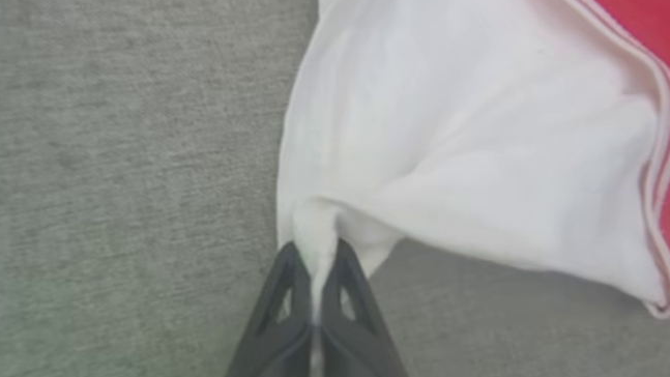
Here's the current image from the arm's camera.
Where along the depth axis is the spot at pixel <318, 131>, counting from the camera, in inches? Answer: 5 inches or so.
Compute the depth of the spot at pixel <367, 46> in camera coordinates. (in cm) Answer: The depth is 14 centimetres.
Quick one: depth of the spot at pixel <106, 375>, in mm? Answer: Looks like 109 millimetres.
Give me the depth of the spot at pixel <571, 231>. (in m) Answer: I'd estimate 0.13 metres.
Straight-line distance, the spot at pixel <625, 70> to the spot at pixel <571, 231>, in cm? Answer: That's roughly 6 centimetres.
